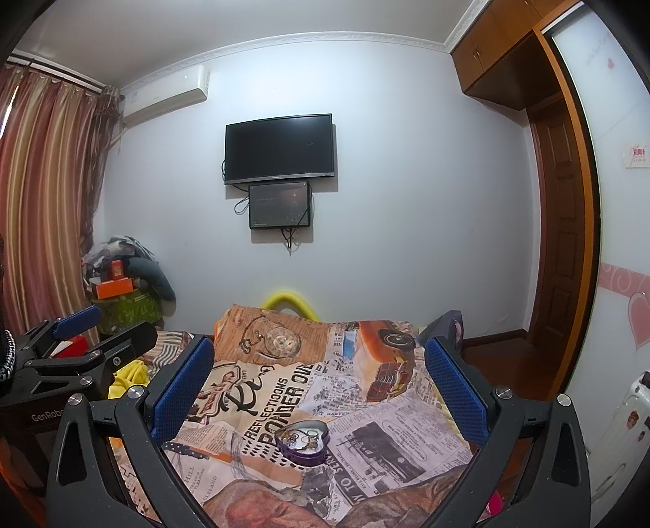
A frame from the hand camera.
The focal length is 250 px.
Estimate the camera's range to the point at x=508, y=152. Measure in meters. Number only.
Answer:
1.42
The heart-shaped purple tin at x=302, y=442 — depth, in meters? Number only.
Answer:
0.37
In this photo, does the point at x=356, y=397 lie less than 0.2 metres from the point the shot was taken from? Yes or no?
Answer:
no
